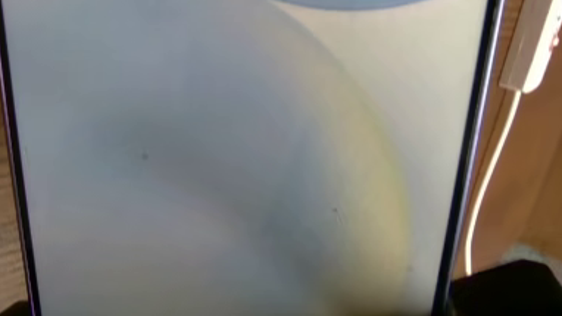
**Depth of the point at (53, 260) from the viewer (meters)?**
About 0.080 meters.

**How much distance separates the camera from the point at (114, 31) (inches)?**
The point at (114, 31) sits about 2.7 inches away.

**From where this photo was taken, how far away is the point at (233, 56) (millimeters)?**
Estimated at 71 millimeters.

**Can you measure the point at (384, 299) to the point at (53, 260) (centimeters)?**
It comes to 5.9 centimeters.

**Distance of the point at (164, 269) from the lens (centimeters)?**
8.2 centimeters from the camera.

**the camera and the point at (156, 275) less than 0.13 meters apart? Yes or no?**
Yes.

